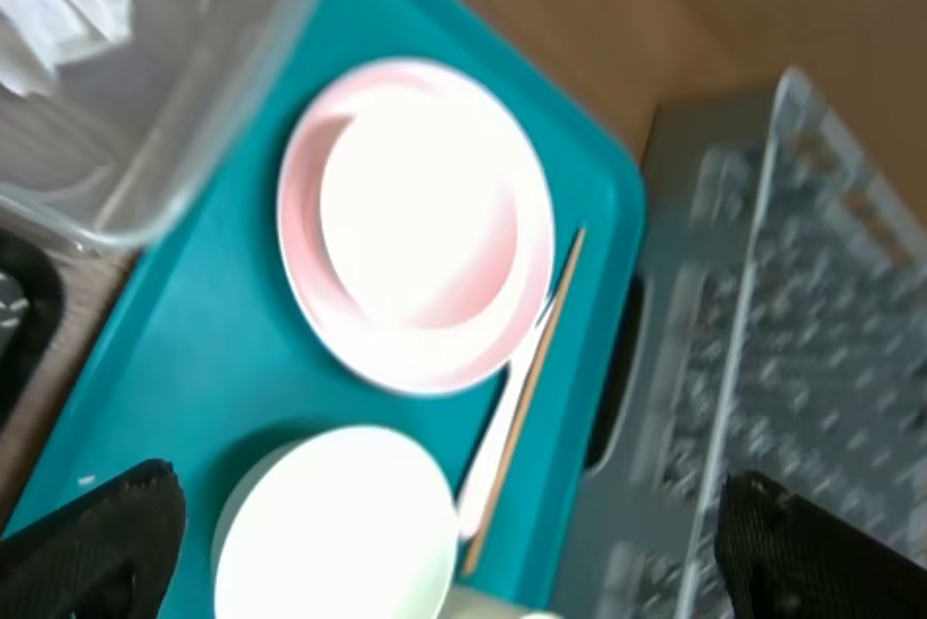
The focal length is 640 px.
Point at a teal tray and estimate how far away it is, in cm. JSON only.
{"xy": [213, 381], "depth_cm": 29.8}
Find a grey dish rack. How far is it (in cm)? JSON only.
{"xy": [805, 364], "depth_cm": 53.6}
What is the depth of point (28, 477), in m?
0.25
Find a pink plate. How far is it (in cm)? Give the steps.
Location: (422, 362)
Opposite edges: (415, 61), (415, 393)
Span in pixels = 393 - 61 = 332 px
True span ≈ 18.5 cm
Distance from the camera = focal length × true span / span in pixels = 640 × 18.5 / 332 = 35.7 cm
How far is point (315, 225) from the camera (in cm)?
31.6
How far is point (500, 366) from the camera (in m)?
0.38
